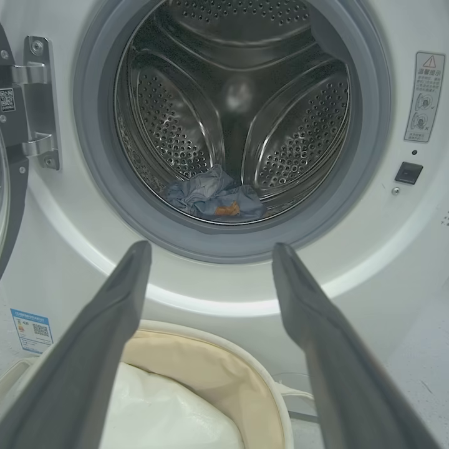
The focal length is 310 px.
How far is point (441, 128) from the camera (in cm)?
29.7
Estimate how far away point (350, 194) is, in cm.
34.5
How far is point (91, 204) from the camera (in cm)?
40.3
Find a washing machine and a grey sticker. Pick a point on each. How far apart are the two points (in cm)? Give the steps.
Washing machine: pixel (363, 106), depth ≈ 29.6 cm
Grey sticker: pixel (430, 61), depth ≈ 27.1 cm
Offset in the image plane ≈ 6.2 cm
Depth offset = 29.6 - 27.1 = 2.5 cm
Distance = √(offset in the image plane² + depth offset²) = √(6.2² + 2.5²) = 6.7 cm
